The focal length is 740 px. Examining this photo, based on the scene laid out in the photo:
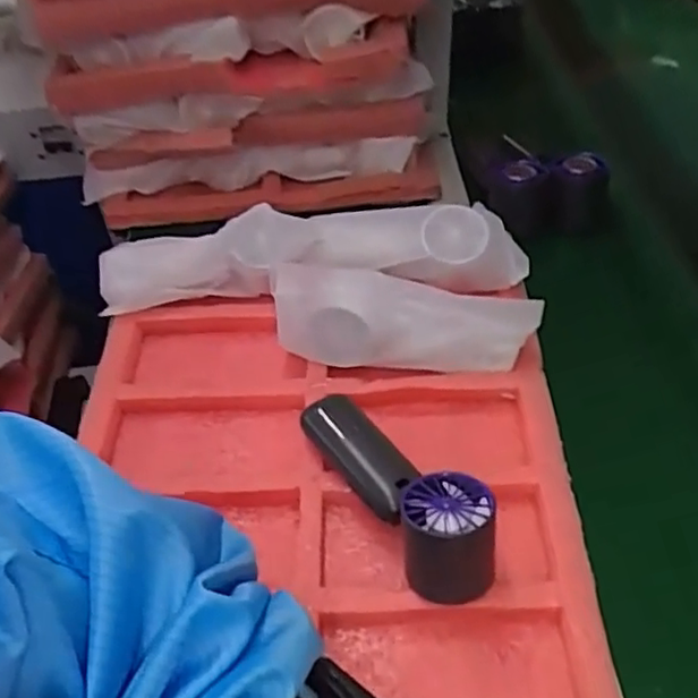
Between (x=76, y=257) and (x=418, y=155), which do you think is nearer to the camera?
(x=418, y=155)

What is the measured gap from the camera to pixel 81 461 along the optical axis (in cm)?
34.0

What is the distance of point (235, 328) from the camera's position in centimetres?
60.4

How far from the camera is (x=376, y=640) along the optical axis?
42.8 centimetres

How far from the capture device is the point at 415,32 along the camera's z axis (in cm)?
66.0

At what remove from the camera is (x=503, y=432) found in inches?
21.08

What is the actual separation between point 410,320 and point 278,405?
115mm

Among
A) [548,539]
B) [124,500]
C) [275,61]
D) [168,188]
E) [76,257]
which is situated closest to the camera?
[124,500]

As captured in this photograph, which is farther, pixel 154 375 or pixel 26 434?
pixel 154 375

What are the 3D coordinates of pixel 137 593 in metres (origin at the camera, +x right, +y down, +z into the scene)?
(-0.092, 0.106, 0.319)

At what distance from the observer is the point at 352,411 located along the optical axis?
1.624 ft

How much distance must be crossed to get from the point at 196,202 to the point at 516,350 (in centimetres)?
36.0

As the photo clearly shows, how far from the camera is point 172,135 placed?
0.687 meters

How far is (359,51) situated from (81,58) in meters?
0.244

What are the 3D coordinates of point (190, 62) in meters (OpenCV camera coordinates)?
(-0.129, -0.233, 0.602)

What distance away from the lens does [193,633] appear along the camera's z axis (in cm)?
31.8

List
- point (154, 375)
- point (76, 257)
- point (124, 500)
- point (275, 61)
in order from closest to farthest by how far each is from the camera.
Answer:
1. point (124, 500)
2. point (154, 375)
3. point (275, 61)
4. point (76, 257)

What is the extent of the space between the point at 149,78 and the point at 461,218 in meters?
0.292

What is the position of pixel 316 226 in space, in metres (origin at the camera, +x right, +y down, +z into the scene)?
(-0.027, -0.101, 0.605)

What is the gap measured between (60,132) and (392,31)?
431 millimetres

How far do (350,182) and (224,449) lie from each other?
0.322 meters

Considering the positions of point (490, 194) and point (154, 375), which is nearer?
point (154, 375)

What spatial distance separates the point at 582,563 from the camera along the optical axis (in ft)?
1.424
